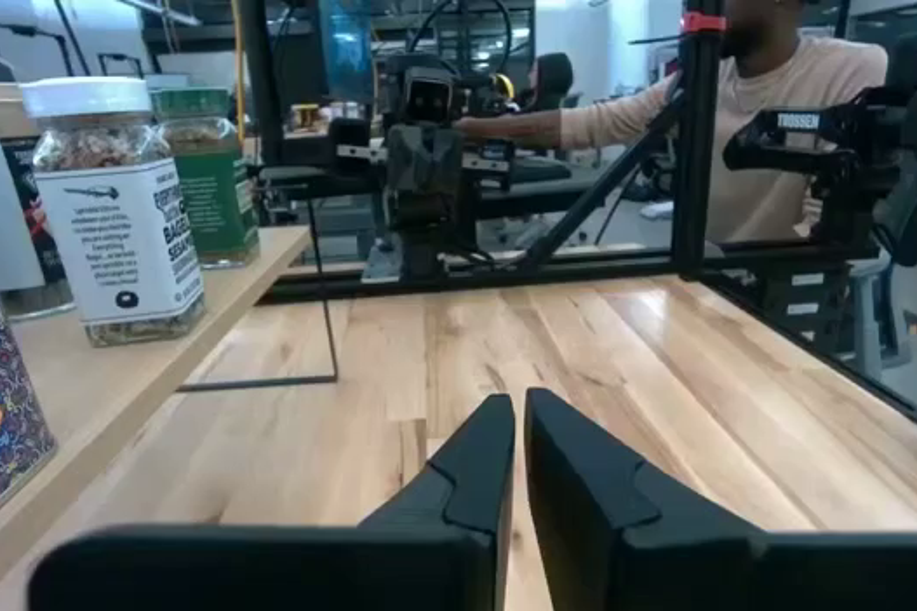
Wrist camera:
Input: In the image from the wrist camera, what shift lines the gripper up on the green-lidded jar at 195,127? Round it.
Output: 7 inches left; 2 inches up.
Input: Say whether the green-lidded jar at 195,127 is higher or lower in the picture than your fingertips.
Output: Higher.
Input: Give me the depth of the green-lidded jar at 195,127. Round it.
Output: About 14 inches.
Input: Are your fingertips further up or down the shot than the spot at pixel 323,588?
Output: Up.
